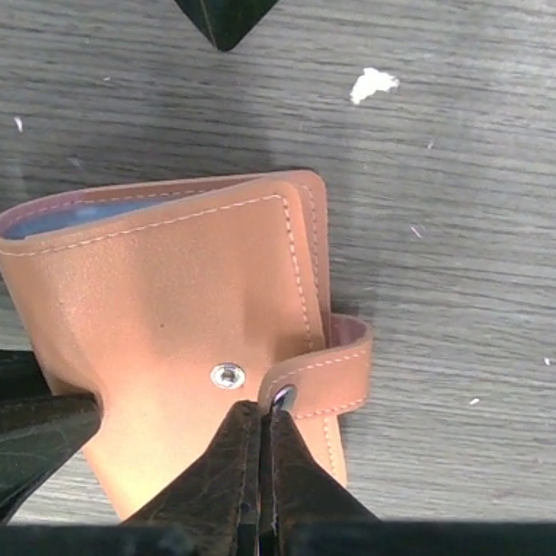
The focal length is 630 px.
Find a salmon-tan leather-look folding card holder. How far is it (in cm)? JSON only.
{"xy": [165, 275], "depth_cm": 14.3}
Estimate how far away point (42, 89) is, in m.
0.14
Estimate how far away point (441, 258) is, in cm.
16.3
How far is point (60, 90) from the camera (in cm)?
14.5
